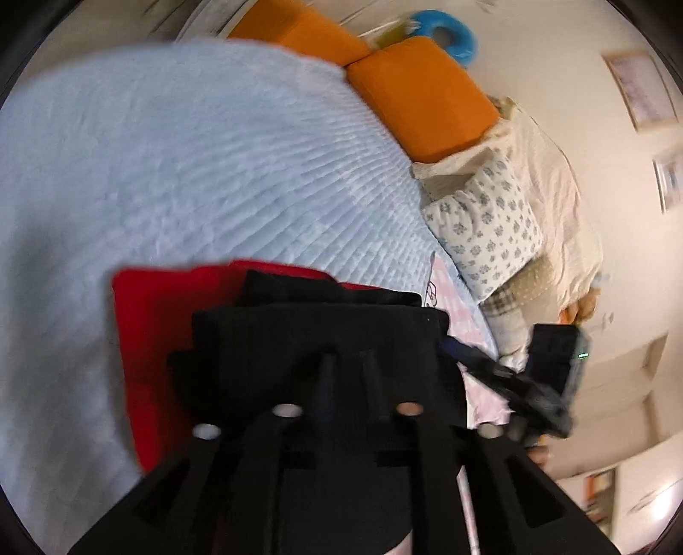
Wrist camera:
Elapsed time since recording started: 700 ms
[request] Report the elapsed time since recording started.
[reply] The elapsed time since recording started is 700 ms.
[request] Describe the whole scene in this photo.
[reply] A tilted view of a bedroom shows a bed with a light blue cover, with black and red folded cloth lying on it and a dark gripper in front. Orange cushions and patterned pillows sit farther back on the bed. Framed pictures hang on the pale wall at the upper right.
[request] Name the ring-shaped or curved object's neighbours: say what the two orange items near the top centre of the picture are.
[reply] Orange cushions
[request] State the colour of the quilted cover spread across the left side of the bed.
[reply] The quilted cover is light blue.
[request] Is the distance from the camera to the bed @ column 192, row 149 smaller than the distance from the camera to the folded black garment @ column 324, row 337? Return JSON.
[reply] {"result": false}
